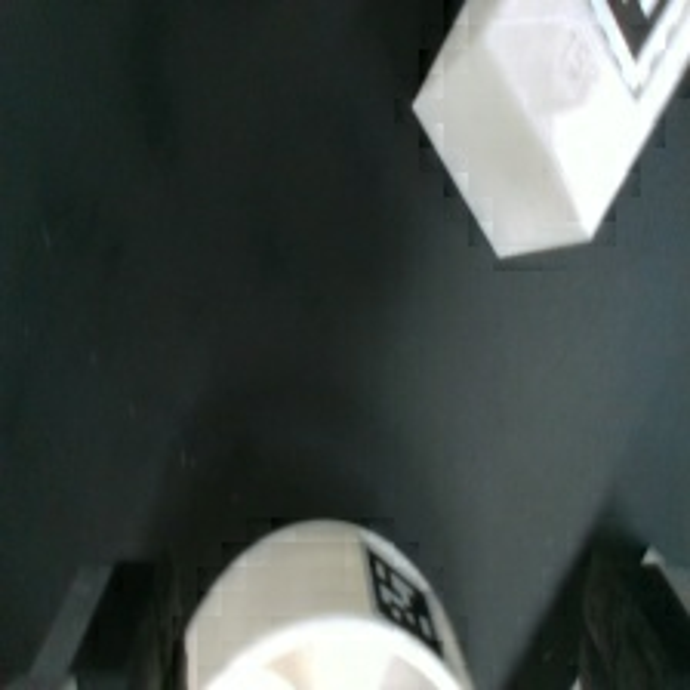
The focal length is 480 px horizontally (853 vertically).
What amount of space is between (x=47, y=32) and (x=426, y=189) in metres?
0.099

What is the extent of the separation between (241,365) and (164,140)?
0.127 ft

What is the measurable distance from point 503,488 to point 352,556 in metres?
0.049

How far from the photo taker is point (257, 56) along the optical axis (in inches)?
4.98

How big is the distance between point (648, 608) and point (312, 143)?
0.095 m

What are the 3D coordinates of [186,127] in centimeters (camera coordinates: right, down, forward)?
(-4.2, -3.1, 12.7)

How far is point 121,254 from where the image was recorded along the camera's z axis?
129mm

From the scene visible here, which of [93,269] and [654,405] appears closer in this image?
[93,269]

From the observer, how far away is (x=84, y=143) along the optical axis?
12.5 cm

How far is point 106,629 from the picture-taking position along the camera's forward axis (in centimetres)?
7.0

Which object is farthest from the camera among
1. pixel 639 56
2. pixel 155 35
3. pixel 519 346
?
pixel 519 346

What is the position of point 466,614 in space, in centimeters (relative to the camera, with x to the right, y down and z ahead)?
(3.7, 4.8, 15.3)

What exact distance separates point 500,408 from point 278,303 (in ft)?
0.222

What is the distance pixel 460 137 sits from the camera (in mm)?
122

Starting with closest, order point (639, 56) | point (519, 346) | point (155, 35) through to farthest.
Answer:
point (639, 56) < point (155, 35) < point (519, 346)

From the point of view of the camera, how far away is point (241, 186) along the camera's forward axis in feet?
0.426

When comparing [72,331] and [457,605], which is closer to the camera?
[72,331]

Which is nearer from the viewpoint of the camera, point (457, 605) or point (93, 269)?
point (93, 269)

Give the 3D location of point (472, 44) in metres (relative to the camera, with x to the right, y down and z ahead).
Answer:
(0.026, -0.035, 0.102)

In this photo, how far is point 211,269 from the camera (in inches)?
5.19

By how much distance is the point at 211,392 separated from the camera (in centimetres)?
13.6

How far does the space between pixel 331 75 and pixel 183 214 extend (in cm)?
4.4

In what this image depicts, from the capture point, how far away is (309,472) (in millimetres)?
142
